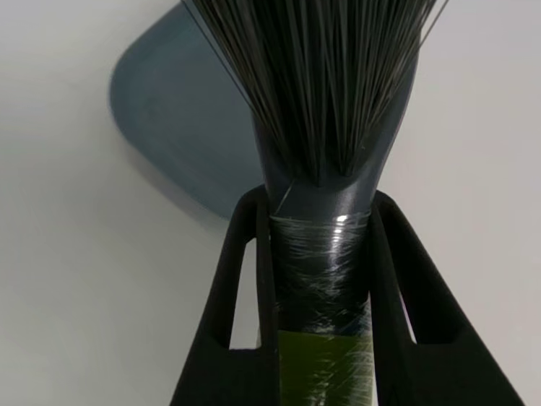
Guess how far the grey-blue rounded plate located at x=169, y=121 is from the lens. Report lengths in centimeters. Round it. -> Depth: 27 centimeters.
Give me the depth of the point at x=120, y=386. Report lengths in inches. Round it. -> Estimated at 9 inches.
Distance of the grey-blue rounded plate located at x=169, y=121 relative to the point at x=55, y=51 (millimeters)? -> Just about 83 millimeters.
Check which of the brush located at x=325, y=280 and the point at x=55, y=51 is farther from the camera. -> The point at x=55, y=51 is farther.
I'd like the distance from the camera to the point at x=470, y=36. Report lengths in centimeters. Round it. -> Approximately 32 centimeters.
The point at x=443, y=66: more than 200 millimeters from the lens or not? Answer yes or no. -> yes
